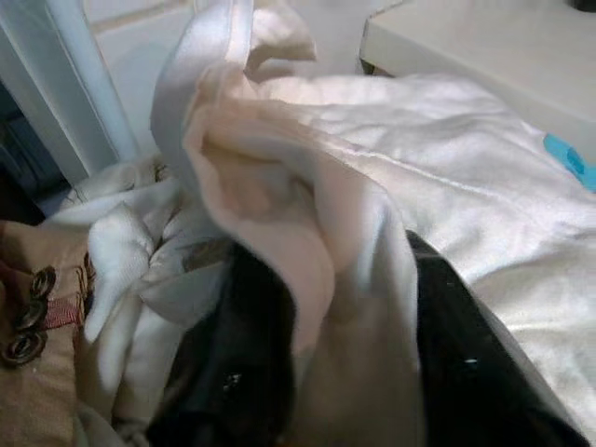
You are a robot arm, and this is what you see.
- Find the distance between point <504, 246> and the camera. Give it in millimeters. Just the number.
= 105
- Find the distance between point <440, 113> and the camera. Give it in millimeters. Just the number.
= 159
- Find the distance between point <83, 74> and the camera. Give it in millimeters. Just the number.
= 177
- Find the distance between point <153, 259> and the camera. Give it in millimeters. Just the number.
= 121
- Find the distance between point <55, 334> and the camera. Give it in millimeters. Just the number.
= 105
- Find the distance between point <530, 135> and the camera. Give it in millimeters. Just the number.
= 167
